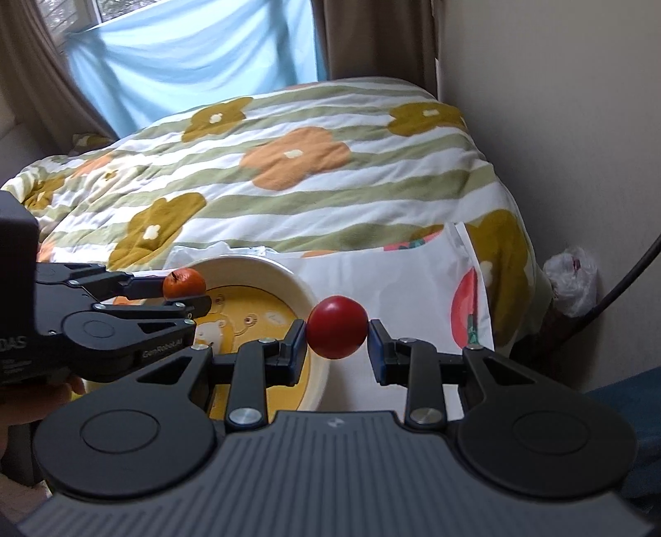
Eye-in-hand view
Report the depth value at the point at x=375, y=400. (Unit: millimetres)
I'd say 215 millimetres.
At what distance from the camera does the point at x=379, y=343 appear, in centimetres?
11.0 centimetres, roughly.
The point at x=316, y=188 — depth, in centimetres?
68.0 centimetres.
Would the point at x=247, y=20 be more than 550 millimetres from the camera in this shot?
Yes.
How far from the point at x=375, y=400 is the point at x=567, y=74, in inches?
28.7 inches or so.
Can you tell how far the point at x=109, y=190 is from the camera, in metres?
About 0.834 metres.
